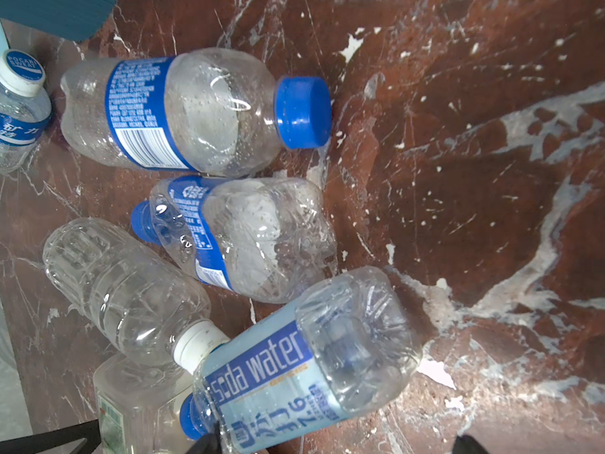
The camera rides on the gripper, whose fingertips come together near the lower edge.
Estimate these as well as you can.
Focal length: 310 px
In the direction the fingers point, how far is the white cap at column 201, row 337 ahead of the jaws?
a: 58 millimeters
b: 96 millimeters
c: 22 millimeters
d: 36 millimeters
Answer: b
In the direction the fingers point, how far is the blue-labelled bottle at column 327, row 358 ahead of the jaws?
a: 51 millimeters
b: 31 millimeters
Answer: b
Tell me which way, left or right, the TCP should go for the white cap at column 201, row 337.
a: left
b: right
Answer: a
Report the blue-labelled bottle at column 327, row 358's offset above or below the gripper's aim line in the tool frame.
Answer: Up by 6 millimeters
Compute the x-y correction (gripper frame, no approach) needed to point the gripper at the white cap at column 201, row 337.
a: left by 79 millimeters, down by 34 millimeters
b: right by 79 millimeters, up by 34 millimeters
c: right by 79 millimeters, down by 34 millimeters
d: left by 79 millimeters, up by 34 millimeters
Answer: a
